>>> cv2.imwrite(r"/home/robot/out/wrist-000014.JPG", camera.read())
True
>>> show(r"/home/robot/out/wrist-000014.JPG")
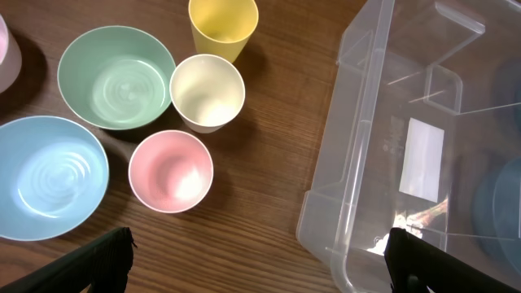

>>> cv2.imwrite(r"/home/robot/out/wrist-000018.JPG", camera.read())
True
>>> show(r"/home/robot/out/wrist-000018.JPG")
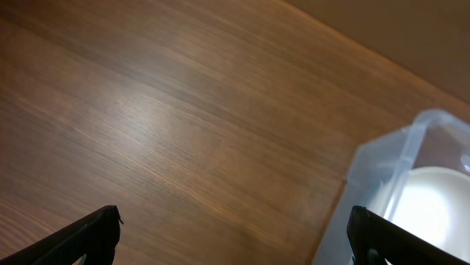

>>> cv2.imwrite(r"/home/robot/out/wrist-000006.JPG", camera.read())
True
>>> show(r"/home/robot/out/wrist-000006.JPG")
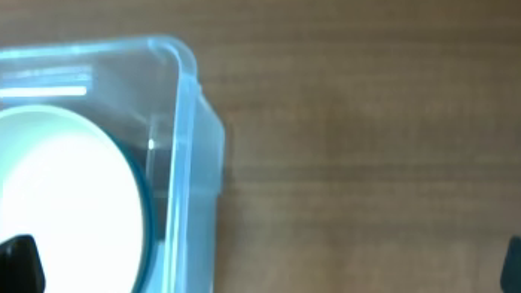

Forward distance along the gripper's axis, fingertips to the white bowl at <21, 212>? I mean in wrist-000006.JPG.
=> Roughly 9.8 inches.
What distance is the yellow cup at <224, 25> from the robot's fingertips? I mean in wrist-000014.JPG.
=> Roughly 12.9 inches.
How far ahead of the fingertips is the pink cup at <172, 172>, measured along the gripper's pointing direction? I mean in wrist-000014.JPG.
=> Roughly 8.0 inches.
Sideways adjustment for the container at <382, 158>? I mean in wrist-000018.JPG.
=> 7.4 inches to the right.
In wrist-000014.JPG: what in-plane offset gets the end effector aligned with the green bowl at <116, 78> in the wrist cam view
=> 7.1 inches to the left and 0.2 inches up.
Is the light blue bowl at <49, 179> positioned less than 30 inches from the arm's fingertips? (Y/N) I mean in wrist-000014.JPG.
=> Y.
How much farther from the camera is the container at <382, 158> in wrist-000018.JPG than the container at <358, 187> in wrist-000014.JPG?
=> 2.8 inches.
